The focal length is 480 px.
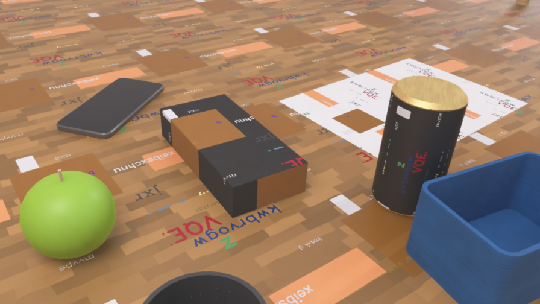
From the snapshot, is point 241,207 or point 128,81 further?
point 128,81

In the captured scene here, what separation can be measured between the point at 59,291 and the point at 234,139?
217mm

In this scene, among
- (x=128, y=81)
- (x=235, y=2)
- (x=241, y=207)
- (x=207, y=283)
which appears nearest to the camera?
(x=207, y=283)

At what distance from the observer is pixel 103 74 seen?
712 mm

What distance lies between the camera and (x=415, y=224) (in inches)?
15.85

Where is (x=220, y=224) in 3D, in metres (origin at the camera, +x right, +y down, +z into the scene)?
(-0.046, 0.067, 0.442)

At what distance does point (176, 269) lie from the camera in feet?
1.29

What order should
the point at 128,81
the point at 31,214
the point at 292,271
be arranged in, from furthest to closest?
the point at 128,81, the point at 292,271, the point at 31,214

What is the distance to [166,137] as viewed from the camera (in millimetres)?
559

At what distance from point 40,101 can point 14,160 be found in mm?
144

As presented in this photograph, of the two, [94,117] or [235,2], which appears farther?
[235,2]

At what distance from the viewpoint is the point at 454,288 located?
1.233 ft

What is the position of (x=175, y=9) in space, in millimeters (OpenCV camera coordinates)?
(-199, -301, 1009)

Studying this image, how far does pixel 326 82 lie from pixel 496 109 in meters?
0.24

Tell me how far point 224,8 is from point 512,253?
83.9cm

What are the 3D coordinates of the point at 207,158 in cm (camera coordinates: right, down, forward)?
(-6.1, 0.7, 46.5)

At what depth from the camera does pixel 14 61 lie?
0.74 m

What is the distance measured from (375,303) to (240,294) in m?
0.14

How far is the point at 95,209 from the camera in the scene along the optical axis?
37.3 cm

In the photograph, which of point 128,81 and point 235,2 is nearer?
point 128,81

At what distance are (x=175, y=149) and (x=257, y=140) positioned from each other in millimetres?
104

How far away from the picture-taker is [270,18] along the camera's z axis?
38.80 inches

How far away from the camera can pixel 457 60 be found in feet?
2.72
